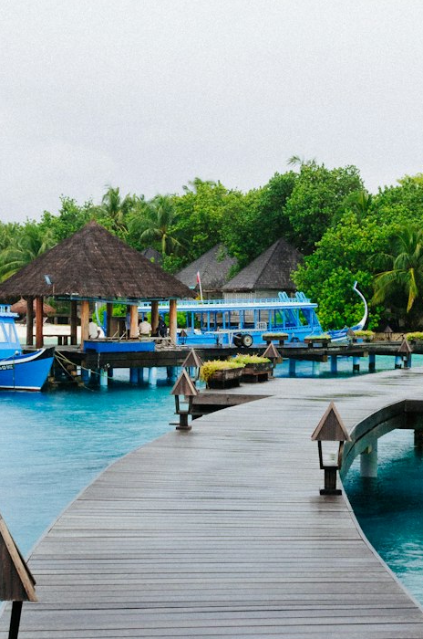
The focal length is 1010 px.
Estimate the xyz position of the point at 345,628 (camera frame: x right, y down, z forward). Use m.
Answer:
(0.75, 1.71, 5.60)

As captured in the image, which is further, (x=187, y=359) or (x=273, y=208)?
(x=273, y=208)

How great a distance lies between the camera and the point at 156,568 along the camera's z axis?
6.92 m

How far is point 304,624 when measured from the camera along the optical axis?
5.67m

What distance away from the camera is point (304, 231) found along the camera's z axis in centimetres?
5260

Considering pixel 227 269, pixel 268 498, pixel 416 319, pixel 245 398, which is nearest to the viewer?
pixel 268 498

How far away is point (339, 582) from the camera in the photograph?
6539 millimetres

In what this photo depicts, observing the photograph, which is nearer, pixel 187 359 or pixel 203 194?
pixel 187 359

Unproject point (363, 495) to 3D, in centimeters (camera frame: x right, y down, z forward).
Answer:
(233, 269, 1547)

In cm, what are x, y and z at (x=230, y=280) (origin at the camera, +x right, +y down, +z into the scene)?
(99, -203, 5317)

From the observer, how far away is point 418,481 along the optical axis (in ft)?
55.0

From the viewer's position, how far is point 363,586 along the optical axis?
6453mm

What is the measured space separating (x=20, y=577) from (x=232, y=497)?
515 centimetres

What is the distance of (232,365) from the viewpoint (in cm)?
1989

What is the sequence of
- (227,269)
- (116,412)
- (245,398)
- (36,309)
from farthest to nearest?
1. (227,269)
2. (36,309)
3. (116,412)
4. (245,398)

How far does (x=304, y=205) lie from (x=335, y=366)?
1396cm

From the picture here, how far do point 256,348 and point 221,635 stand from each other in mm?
31945

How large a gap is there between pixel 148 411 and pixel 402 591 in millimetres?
22628

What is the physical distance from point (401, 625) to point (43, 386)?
1164 inches

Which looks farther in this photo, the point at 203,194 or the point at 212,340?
the point at 203,194

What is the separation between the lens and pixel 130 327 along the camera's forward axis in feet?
127

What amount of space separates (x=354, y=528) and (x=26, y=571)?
4357 mm

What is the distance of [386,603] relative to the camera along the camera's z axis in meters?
6.08
